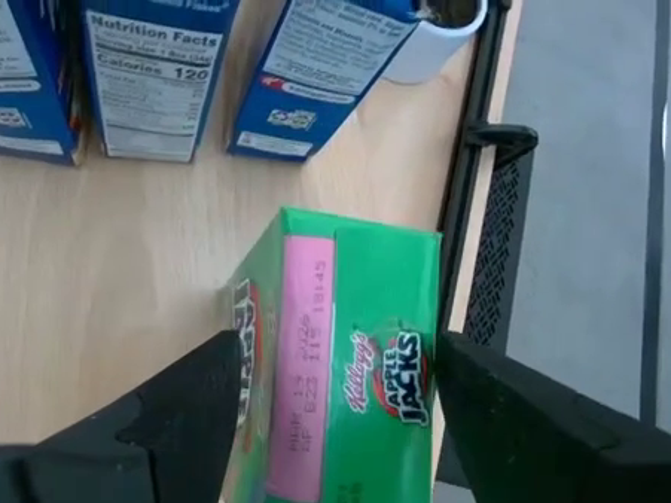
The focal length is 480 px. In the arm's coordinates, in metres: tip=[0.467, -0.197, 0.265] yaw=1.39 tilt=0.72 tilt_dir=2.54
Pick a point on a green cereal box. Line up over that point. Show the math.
Green cereal box: pixel (336, 372)
Spot straight below the gripper: (340, 351)
Gap right in the image ≈ -0.005 m
Gap up in the image ≈ -0.006 m
Image right, in the arm's axes = (cos(yaw), sin(yaw)) = (cos(1.39), sin(1.39)) = (0.180, 0.984)
Image up, in the arm's axes = (-sin(yaw), cos(yaw)) = (-0.984, 0.180)
Move = gap right × image right + gap up × image up = -0.005 × (0.180, 0.984) + (-0.006) × (-0.984, 0.180) = (0.005, -0.006) m
Goal = tip + move = (0.467, -0.197) + (0.005, -0.006) = (0.472, -0.203) m
Length of the move = √(0.005² + (-0.006)²) = 0.008 m
Already lined up (within 0.02 m)? 0.008 < 0.02, so yes
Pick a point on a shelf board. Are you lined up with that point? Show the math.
Shelf board: pixel (37, 298)
Spot straight below the gripper: (340, 351)
Gap right in the image ≈ -0.081 m
Gap up in the image ≈ 0.031 m
Image right, in the arm's axes = (cos(yaw), sin(yaw)) = (cos(1.39), sin(1.39)) = (0.180, 0.984)
Image up, in the arm's axes = (-sin(yaw), cos(yaw)) = (-0.984, 0.180)
Move = gap right × image right + gap up × image up = -0.081 × (0.180, 0.984) + 0.031 × (-0.984, 0.180) = (-0.045, -0.074) m
Goal = tip + move = (0.467, -0.197) + (-0.045, -0.074) = (0.422, -0.271) m
Length of the move = √((-0.045)² + (-0.074)²) = 0.087 m
Lined up (within 0.02 m)? 0.087 ≥ 0.02, so no
